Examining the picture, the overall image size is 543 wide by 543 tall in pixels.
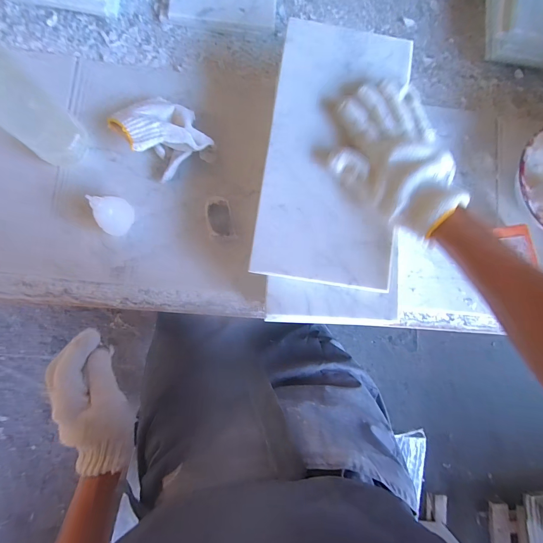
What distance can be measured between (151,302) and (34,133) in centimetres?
23.6

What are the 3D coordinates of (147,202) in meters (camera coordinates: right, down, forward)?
(-0.164, -0.091, 0.411)

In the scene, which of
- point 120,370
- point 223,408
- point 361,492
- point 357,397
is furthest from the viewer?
point 120,370

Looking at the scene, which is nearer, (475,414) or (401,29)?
(401,29)

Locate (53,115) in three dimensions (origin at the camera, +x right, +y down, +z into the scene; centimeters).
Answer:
(-25.1, -17.9, 35.8)

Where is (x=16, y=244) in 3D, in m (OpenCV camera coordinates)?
(-0.329, -0.035, 0.402)

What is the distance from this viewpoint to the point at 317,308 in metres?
0.351

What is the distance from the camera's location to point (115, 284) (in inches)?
16.08

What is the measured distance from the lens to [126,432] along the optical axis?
0.336m

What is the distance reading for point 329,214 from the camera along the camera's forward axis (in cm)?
34.1

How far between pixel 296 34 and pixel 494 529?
5.185ft

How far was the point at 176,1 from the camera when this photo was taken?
445mm

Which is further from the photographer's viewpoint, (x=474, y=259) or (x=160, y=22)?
(x=160, y=22)

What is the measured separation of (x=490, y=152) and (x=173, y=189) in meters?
0.471

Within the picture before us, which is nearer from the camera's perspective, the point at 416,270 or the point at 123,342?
the point at 416,270

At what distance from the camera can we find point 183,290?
0.414 m

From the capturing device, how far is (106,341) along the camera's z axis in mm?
1184

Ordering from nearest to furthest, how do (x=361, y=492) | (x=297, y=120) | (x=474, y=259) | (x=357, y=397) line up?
(x=361, y=492) → (x=474, y=259) → (x=297, y=120) → (x=357, y=397)

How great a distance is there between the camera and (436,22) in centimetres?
50.2

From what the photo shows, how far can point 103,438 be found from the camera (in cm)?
32.1

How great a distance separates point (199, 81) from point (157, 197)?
0.613ft

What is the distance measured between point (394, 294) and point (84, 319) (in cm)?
116.4

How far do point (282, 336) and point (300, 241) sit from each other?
0.244 metres
